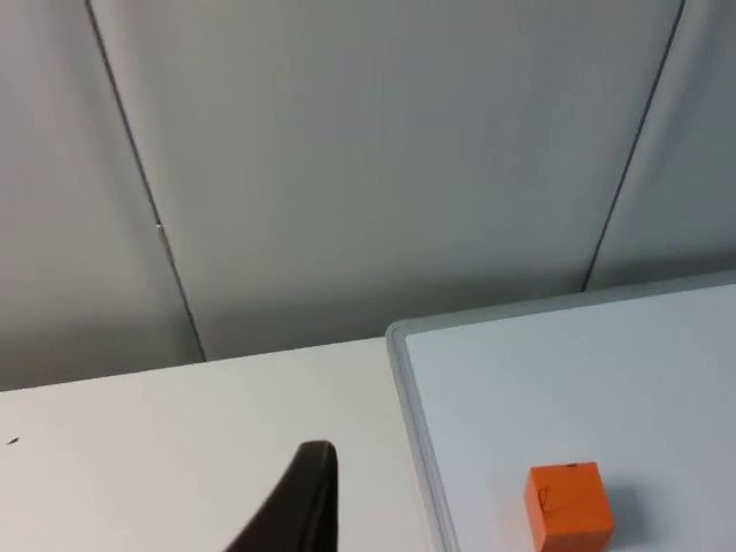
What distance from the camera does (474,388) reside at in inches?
24.46

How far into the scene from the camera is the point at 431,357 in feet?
2.112

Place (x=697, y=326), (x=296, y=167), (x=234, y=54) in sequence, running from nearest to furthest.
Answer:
(x=234, y=54) < (x=296, y=167) < (x=697, y=326)

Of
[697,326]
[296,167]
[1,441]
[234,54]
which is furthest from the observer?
[697,326]

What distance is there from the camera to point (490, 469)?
22.53 inches

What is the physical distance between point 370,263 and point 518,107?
19.8cm

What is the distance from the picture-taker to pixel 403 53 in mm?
497

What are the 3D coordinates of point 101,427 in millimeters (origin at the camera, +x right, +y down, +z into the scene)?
(-231, 118, 609)

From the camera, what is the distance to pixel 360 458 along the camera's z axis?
587 millimetres

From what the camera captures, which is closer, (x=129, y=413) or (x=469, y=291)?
(x=129, y=413)

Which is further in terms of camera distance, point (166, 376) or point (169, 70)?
point (166, 376)

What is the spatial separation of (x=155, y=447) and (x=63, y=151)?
0.250 m

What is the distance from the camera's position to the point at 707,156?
2.019 ft

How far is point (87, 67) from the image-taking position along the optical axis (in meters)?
0.471

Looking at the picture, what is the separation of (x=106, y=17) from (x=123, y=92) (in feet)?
0.182

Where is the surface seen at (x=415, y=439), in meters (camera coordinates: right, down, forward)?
(0.037, 0.126, 0.591)

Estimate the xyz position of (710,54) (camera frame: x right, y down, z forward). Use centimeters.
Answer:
(25.4, -17.6, 53.4)

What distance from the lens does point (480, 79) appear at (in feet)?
1.716

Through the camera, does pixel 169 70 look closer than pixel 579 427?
Yes

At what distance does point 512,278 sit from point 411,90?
0.254 meters

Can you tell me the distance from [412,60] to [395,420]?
0.296 m

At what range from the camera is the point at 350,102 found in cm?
52.2

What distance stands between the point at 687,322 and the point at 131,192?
507 mm
